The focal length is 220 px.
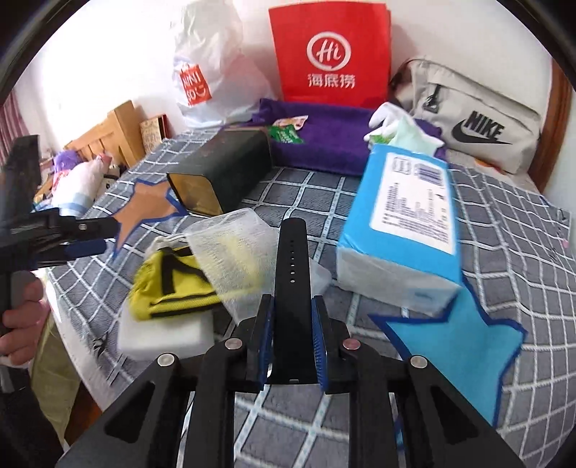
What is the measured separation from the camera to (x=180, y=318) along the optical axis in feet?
0.45

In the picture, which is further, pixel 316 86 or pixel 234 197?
pixel 316 86

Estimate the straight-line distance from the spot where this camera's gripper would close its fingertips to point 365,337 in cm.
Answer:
6.2

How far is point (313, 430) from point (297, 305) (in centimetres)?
9.1

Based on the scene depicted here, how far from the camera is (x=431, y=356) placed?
126 mm

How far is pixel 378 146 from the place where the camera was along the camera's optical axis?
0.689ft

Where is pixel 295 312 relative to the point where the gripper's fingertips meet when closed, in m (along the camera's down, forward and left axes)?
(-0.001, -0.015, 0.000)

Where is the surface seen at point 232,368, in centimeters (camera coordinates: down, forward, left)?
(4.4, 6.9, 2.1)

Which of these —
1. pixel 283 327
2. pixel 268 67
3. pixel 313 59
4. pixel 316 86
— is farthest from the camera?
pixel 268 67

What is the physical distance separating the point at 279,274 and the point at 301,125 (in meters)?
0.35

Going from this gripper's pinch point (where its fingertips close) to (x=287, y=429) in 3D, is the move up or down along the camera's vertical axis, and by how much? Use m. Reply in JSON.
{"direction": "down", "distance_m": 0.087}

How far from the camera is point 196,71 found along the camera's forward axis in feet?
1.04

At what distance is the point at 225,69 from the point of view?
1.048 ft

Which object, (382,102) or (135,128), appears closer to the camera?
(382,102)

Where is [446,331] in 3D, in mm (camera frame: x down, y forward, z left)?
(68, 135, -122)

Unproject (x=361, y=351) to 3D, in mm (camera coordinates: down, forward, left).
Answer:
(39, 73, -26)

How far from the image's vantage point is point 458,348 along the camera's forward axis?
0.405 feet

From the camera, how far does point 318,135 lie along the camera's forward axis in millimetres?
349

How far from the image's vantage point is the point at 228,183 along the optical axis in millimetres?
225

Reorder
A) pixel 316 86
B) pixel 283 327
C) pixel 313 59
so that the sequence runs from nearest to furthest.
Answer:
pixel 283 327 → pixel 313 59 → pixel 316 86

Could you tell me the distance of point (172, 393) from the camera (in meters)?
0.05

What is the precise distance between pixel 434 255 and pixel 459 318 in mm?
75

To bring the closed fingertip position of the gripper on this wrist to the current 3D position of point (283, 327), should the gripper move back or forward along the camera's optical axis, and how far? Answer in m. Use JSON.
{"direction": "back", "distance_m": 0.020}

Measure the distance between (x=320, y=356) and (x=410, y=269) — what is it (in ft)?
0.26

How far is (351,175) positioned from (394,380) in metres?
0.25

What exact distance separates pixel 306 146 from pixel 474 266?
23.9 cm
